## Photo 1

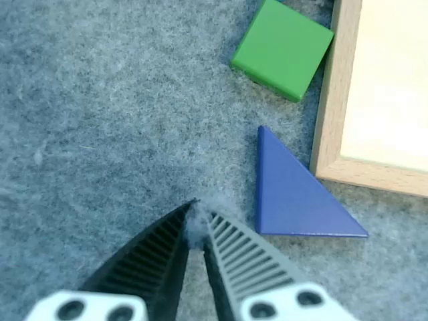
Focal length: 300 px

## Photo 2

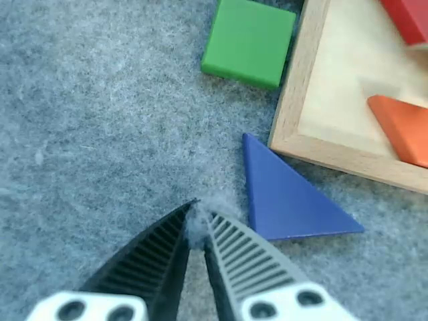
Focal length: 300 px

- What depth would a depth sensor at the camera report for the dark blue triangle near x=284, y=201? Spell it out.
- Twelve centimetres
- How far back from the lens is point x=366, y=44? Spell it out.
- Fourteen centimetres
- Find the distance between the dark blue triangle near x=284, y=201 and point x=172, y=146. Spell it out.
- Five centimetres
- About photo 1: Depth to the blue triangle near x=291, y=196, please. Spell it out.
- Twelve centimetres
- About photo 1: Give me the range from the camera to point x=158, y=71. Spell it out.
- Fourteen centimetres
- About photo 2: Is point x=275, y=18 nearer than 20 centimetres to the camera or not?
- Yes
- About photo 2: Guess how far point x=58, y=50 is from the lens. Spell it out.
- Fourteen centimetres
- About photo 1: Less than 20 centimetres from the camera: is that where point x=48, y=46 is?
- Yes
